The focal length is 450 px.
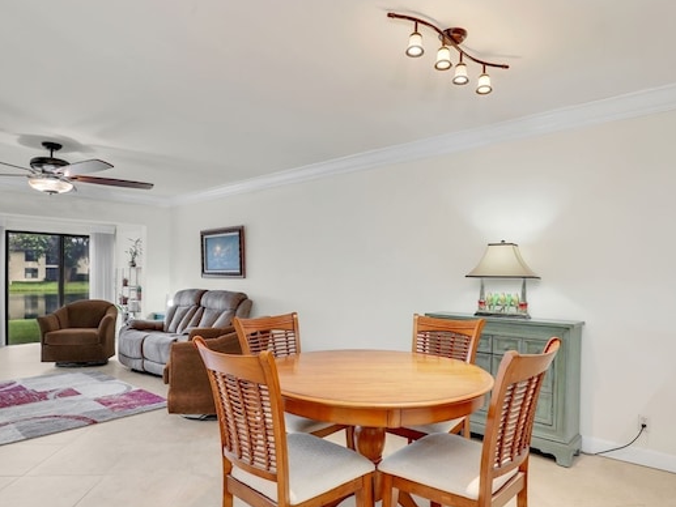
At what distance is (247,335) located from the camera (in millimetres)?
2605

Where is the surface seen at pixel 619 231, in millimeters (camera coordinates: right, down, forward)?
(1895, -143, 3064)

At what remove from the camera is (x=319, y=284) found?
4.90 m

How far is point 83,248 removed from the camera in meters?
8.13

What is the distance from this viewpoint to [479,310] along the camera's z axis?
3485 millimetres

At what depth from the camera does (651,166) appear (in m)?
2.97

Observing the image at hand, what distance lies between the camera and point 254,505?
1.65m

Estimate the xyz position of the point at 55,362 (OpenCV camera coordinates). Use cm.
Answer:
(-365, 141, 573)

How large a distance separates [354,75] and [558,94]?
4.49 feet

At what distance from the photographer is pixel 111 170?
5.23 meters

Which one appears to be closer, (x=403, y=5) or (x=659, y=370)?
(x=403, y=5)

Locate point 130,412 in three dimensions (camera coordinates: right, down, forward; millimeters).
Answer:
(-1794, 1372, 3821)

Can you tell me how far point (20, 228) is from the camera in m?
7.19

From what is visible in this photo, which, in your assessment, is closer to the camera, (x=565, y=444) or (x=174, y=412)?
(x=565, y=444)

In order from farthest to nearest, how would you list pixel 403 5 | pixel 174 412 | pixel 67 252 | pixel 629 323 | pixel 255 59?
pixel 67 252, pixel 174 412, pixel 629 323, pixel 255 59, pixel 403 5

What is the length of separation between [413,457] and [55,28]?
2.59m

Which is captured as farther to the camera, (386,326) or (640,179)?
(386,326)

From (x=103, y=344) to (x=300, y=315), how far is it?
2775 millimetres

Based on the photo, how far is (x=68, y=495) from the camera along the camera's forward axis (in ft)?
7.87

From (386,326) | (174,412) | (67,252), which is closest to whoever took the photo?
(174,412)

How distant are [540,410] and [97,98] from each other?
3.67 metres

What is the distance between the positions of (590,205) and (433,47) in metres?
1.65

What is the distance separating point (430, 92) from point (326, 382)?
206 centimetres
